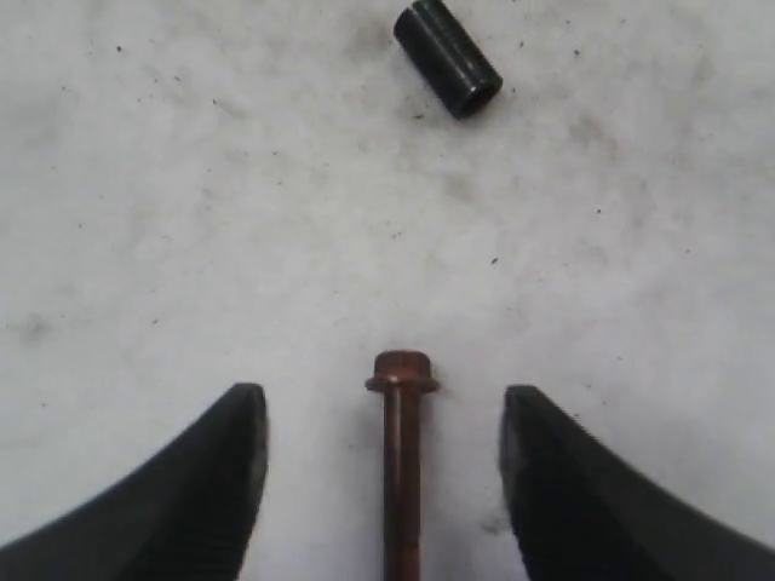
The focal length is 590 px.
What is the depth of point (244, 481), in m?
0.101
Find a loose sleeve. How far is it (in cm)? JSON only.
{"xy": [447, 58], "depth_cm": 17.6}
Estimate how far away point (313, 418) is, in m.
0.172
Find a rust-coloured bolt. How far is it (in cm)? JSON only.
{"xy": [401, 483], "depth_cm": 15.7}
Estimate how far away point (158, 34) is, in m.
0.196
